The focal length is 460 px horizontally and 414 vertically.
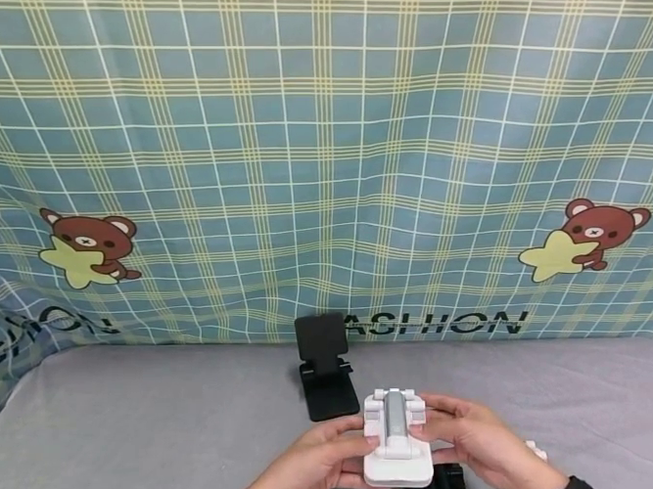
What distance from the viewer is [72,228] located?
1.807 feet

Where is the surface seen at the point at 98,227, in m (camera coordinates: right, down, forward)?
(-0.260, -0.021, 0.547)

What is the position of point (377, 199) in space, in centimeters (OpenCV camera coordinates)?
(6.4, -6.1, 56.9)

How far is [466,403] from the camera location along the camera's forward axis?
1.500 ft

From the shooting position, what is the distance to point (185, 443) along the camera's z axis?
59.2 cm

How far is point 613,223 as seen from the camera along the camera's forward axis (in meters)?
0.56

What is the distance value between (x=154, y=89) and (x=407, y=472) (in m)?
0.46

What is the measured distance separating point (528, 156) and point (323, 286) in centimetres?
32.8

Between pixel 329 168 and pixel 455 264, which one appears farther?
pixel 455 264

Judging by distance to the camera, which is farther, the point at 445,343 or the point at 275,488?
the point at 445,343

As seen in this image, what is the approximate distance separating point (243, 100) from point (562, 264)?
1.527ft

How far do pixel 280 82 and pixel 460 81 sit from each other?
0.18 metres

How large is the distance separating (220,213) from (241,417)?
1.025 feet

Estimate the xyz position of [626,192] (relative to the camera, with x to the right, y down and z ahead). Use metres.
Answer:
(0.361, -0.070, 0.534)

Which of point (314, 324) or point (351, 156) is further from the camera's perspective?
point (314, 324)

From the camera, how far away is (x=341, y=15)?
420 mm

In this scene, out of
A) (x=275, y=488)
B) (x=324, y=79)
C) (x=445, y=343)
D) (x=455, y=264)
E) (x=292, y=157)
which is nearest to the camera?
(x=275, y=488)

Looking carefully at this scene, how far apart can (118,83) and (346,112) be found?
0.22m

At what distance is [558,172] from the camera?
0.52 m

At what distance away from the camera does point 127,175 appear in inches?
19.82

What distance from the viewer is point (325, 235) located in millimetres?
599

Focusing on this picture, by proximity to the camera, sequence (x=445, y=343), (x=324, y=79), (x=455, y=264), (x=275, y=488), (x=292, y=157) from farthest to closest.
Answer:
(x=445, y=343) > (x=455, y=264) > (x=292, y=157) > (x=324, y=79) > (x=275, y=488)

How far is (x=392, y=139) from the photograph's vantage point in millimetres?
511
